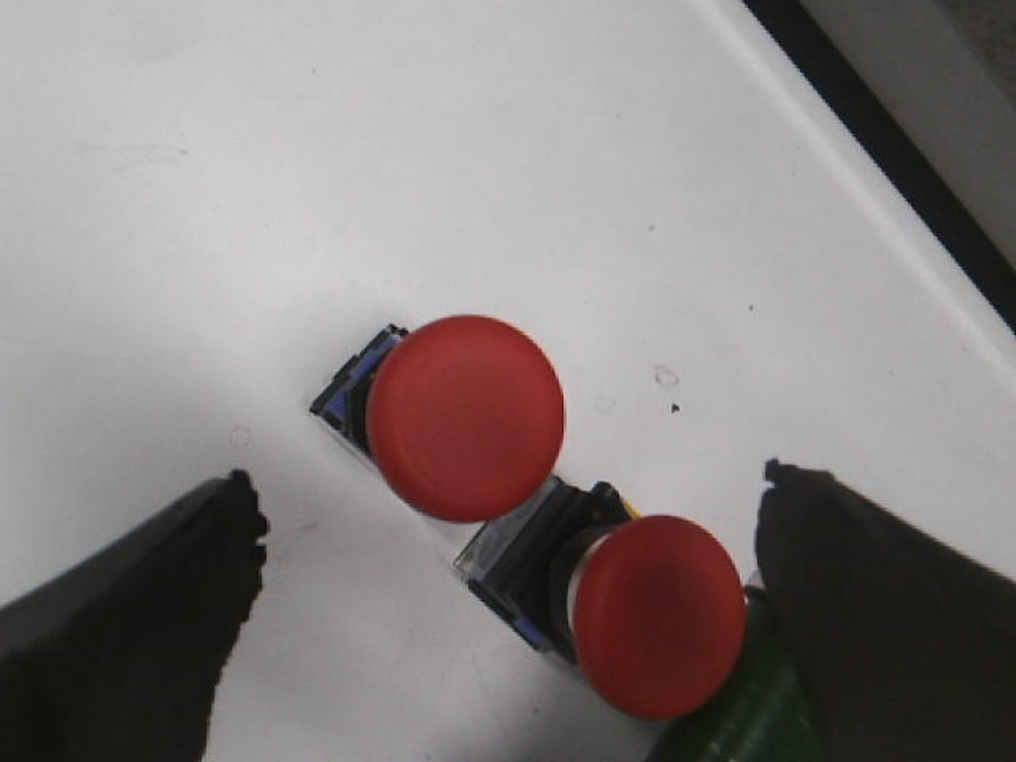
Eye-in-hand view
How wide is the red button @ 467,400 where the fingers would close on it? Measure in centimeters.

3.8 centimeters

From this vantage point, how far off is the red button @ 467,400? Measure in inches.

5.7 inches

